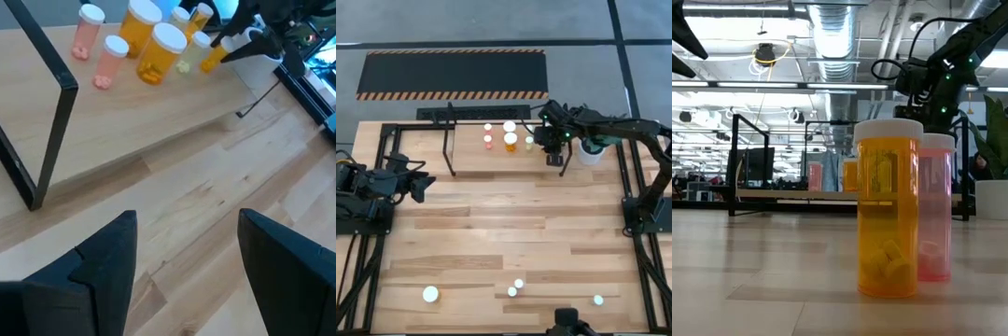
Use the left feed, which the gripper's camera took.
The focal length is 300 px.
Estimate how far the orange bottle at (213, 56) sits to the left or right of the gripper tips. 7.1 centimetres right.
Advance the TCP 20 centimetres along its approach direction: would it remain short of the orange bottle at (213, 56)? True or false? True.
